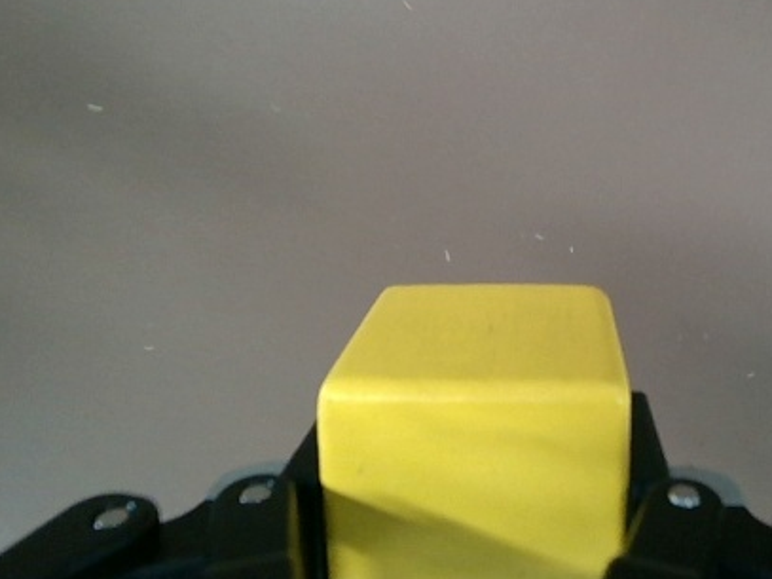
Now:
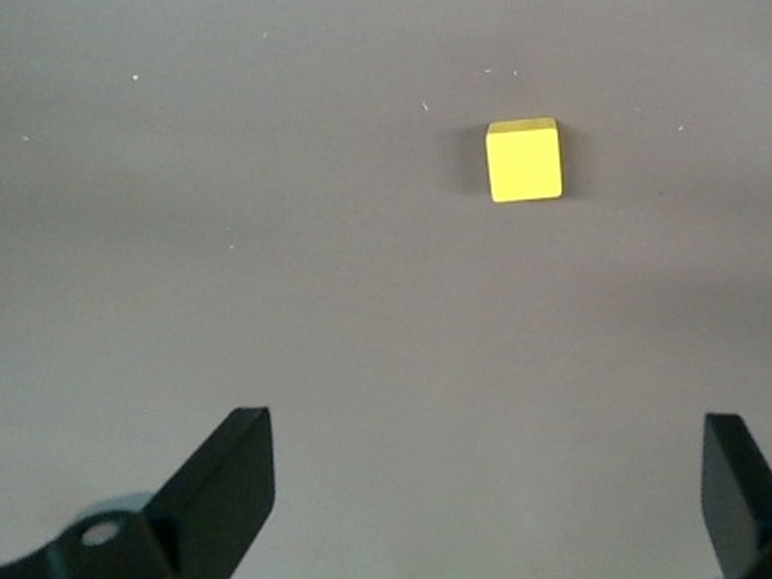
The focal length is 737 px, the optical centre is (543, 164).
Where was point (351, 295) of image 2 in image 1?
[282, 449]
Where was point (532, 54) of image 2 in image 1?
[599, 231]
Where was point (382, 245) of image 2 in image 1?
hidden
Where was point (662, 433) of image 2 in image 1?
out of view
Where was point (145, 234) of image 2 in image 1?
[44, 299]
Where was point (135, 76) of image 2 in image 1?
[95, 107]
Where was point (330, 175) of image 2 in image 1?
[303, 300]
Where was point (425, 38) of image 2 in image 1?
[475, 174]
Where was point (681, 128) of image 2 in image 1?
[751, 372]
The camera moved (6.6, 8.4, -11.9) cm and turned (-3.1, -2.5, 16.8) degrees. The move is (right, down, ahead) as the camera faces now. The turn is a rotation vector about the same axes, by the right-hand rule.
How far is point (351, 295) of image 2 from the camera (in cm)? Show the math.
In image 1: (282, 449)
Lens distortion: small
With the camera's turn undone = (282, 449) rotated by (3.1, 2.5, -16.8) degrees = (407, 458)
Shift in y = 458 - 295 = 163 px
Pixels from centre = 458 - 164 = 294 px
Depth = (focal length * move down - pixels from centre * move ahead) / shift = (737 * 8.4 - 294 * (-11.9)) / 163 = (6190.8 - (-3498.6)) / 163 = 9689.4 / 163 = 59.4 cm
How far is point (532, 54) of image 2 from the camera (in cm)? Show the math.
In image 1: (599, 231)
Lens distortion: small
With the camera's turn undone = (599, 231) rotated by (3.1, 2.5, -16.8) degrees = (642, 168)
Shift in y = 168 - 54 = 114 px
Pixels from centre = 168 - 164 = 4 px
Depth = (focal length * move down - pixels from centre * move ahead) / shift = (737 * 8.4 - 4 * (-11.9)) / 114 = (6190.8 - (-47.6)) / 114 = 6238.4 / 114 = 54.7 cm
